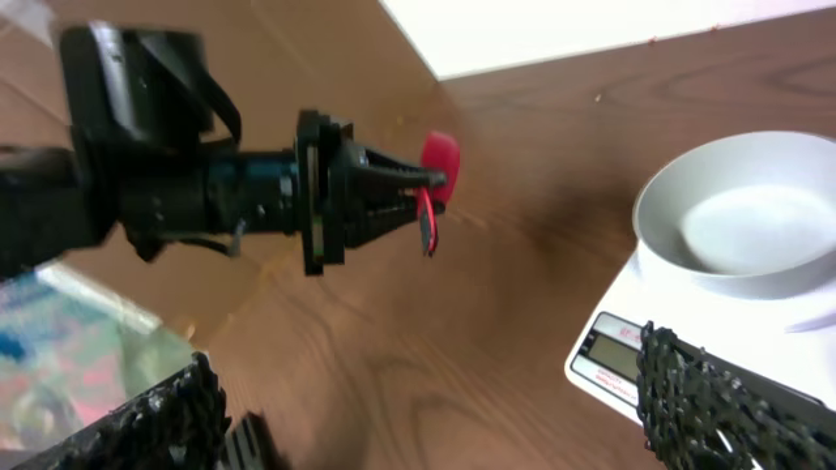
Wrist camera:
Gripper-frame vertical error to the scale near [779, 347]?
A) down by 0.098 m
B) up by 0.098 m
A) down by 0.098 m
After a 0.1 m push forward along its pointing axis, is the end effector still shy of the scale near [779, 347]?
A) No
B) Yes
B) Yes
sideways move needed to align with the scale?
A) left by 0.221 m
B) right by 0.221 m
B) right by 0.221 m
